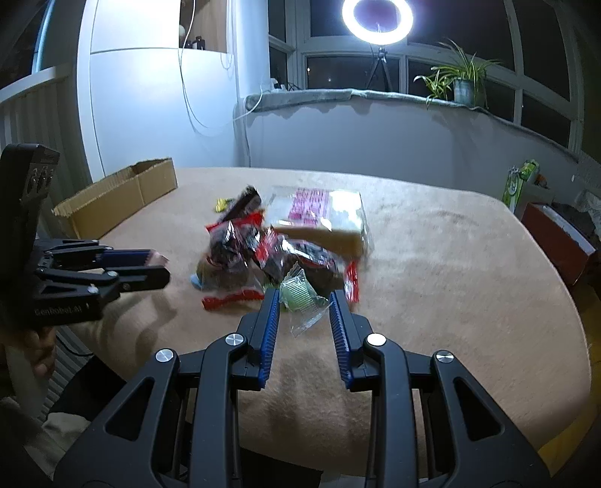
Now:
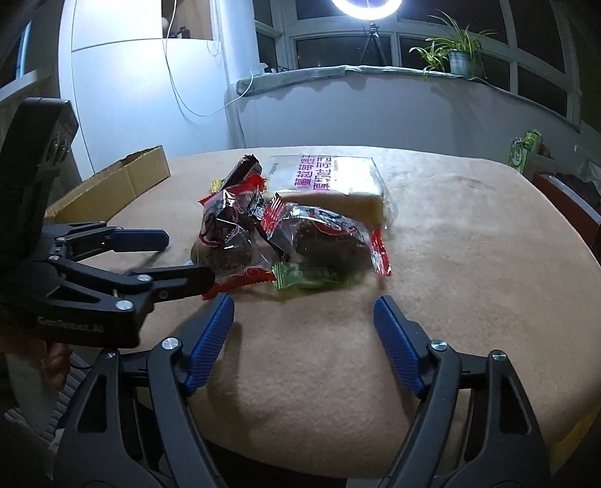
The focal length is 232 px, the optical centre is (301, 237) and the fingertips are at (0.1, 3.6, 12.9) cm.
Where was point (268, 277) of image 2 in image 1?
[260, 297]
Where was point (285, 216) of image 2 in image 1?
[276, 249]
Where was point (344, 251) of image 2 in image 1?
[321, 280]
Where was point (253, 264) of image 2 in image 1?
[248, 286]
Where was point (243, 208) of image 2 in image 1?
[243, 238]
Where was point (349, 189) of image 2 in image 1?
[333, 226]
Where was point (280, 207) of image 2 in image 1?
[273, 239]
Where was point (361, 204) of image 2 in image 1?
[343, 239]
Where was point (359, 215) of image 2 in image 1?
[341, 248]
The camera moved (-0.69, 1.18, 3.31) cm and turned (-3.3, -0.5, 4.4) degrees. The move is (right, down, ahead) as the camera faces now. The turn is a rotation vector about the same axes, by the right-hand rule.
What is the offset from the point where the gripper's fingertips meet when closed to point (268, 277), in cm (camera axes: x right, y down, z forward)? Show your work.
Match in image 1: (260, 297)
Lens distortion: small
Corrected for the turn = (260, 297) rotated by (3.3, 0.5, -4.4) degrees = (267, 286)
Parallax in y = 286 - 277 = 9 px, too small to triangulate
Depth ~ 13.1 cm
Right of the camera = (x - centre x) * depth / focal length = (268 - 301) * 13.1 / 232 = -1.9 cm
Down from the camera = (y - centre y) * depth / focal length = (277 - 237) * 13.1 / 232 = 2.3 cm
From the fingertips = (right, down, depth) - fingertips = (-1.9, 2.3, 13.1) - (0.1, 3.6, 12.9) = (-2.0, -1.3, 0.2) cm
Between the fingers? maybe
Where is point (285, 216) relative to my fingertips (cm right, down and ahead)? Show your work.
Match in image 1: (276, 249)
Lens distortion: small
Corrected for the turn = (276, 249) rotated by (3.3, 0.5, -4.4) degrees = (279, 237)
Parallax in y = 237 - 216 = 21 px
Pixels from centre = 237 - 237 = 0 px
Depth = (focal length * move down - pixels from centre * move ahead) / parallax = (232 * 1.18 - 0 * 3.31) / 21 = (273.76 - 0) / 21 = 273.76 / 21 = 13.0 cm
Right of the camera = (x - centre x) * depth / focal length = (285 - 301) * 13.0 / 232 = -0.9 cm
Down from the camera = (y - centre y) * depth / focal length = (216 - 237) * 13.0 / 232 = -1.2 cm
From the fingertips = (right, down, depth) - fingertips = (-0.9, -1.2, 13.0) - (0.1, 3.6, 12.9) = (-1.0, -4.8, 0.1) cm
Between the fingers? no
